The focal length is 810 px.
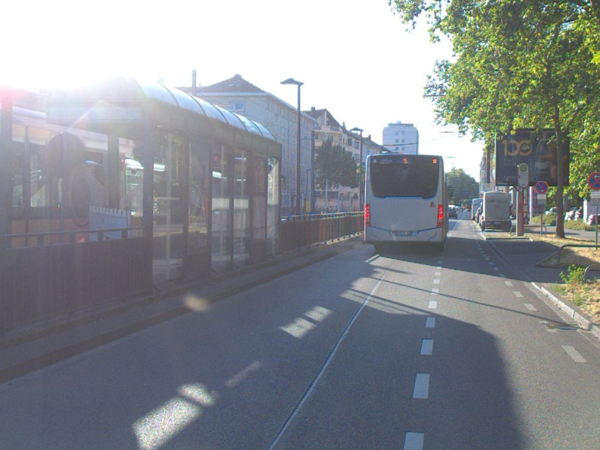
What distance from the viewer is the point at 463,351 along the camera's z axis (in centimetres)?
865

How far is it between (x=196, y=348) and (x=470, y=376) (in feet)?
9.47

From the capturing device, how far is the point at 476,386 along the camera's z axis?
7024mm

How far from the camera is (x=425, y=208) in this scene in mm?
24728

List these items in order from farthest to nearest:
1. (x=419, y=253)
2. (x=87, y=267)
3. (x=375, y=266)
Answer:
(x=419, y=253) → (x=375, y=266) → (x=87, y=267)

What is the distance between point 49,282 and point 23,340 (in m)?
0.95

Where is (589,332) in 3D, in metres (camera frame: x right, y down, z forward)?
(3.67, 1.30, 10.08)

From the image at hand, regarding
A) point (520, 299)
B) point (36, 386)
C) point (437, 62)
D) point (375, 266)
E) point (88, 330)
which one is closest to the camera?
point (36, 386)

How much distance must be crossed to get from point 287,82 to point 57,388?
54.6 feet

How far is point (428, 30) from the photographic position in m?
24.8

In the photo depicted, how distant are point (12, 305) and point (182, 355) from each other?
65.9 inches

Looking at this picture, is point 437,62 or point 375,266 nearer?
point 375,266

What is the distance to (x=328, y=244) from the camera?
84.6 ft

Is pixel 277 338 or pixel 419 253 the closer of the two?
pixel 277 338

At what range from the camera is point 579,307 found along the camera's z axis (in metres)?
11.7

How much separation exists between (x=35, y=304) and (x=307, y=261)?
1208 centimetres

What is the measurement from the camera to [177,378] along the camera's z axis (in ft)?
23.3

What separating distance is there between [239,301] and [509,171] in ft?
102

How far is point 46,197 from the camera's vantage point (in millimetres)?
13851

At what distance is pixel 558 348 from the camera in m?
8.79

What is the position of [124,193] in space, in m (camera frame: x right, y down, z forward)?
(-3.64, -0.62, 17.05)

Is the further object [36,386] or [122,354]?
[122,354]

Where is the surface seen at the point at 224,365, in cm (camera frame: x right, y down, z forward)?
(-70, 125, 763)
